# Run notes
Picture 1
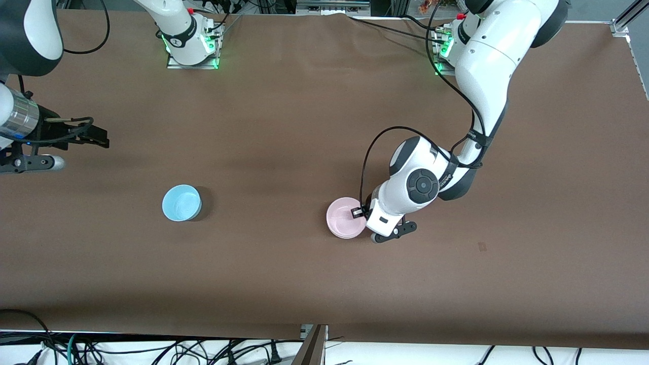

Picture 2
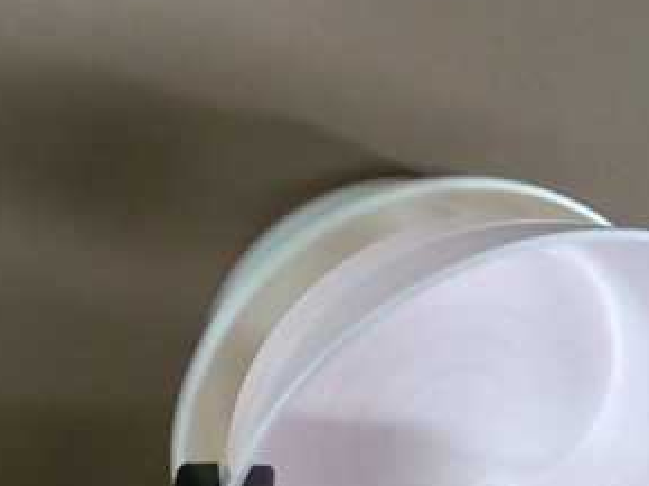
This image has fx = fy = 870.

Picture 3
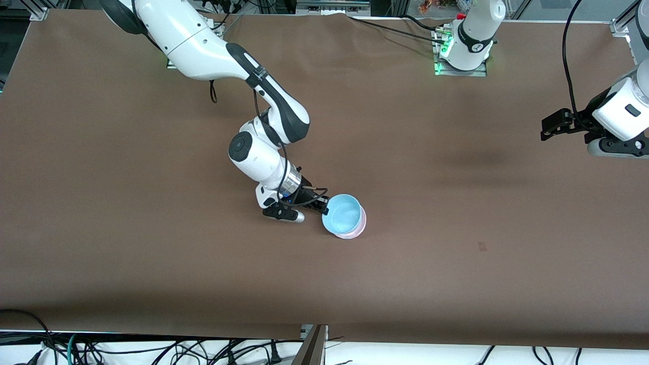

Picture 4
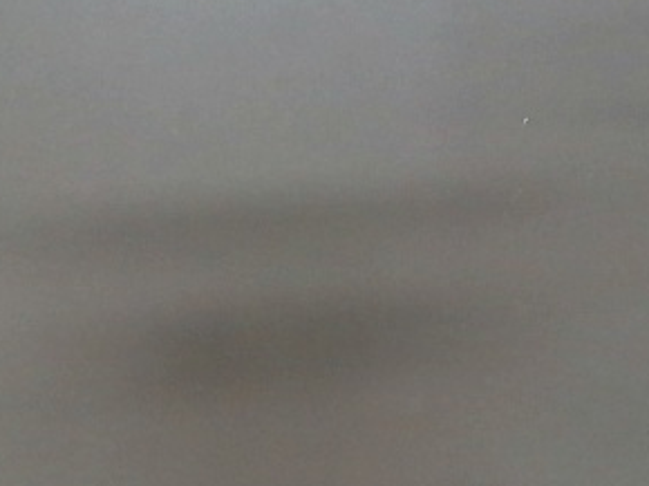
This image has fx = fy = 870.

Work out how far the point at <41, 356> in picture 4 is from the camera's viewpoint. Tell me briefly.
It's 0.571 m away.
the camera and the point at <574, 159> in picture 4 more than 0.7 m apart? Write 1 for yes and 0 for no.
0
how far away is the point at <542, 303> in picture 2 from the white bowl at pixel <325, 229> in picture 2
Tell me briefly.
Roughly 0.054 m in a straight line.
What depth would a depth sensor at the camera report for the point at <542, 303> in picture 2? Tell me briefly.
Roughly 0.207 m from the viewpoint.
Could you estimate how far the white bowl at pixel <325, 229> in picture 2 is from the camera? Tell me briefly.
Looks like 0.200 m.
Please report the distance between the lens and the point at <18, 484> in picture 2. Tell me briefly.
That's 0.221 m.
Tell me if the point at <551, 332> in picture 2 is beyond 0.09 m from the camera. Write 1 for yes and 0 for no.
1
